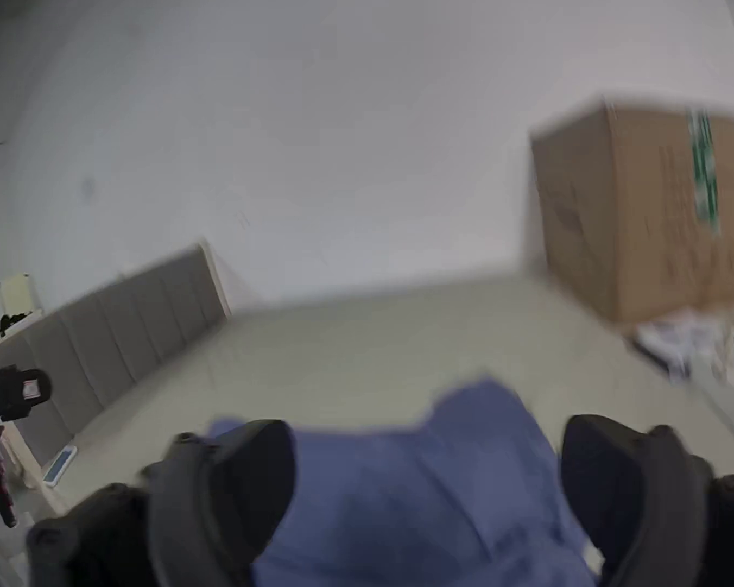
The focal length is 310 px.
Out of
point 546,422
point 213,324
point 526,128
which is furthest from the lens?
point 213,324

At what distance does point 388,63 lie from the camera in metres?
0.964

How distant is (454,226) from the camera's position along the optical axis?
113.8 centimetres

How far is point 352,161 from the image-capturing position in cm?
114.1

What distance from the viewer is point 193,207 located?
1386 mm

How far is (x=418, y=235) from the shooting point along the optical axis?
1184mm

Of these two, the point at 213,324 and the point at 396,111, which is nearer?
the point at 396,111

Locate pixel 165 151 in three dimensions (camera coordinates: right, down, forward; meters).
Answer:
(-1.095, -0.714, 1.317)

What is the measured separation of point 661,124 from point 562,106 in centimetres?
63.4

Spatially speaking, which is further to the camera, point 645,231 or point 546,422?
point 645,231

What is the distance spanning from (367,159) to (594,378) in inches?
41.22

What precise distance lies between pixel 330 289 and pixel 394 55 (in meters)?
1.000

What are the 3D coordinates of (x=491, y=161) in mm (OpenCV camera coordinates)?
(451, -497, 1016)

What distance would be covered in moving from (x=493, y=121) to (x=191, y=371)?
1.371 meters

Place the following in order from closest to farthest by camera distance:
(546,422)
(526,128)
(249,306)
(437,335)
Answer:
(546,422), (437,335), (526,128), (249,306)

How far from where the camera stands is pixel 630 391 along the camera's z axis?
37.4cm

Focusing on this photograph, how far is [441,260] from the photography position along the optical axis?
119.6cm

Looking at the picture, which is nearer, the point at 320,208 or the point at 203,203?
the point at 320,208

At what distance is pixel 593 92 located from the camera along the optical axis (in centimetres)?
79.6

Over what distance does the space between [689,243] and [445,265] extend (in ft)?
2.872

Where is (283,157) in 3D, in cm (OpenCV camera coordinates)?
(-36.5, -55.8, 119.7)

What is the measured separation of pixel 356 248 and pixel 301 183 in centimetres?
35.9

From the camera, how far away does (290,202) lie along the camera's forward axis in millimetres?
1261
